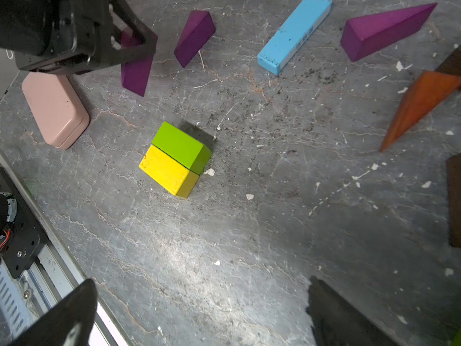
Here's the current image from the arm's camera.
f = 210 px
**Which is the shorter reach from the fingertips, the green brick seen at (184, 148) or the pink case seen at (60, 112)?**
the green brick

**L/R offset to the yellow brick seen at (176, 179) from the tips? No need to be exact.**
34mm to the left

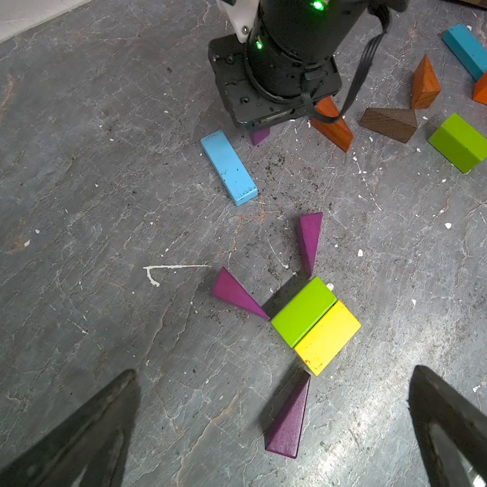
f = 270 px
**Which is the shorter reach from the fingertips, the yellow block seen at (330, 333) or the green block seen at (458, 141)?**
the yellow block

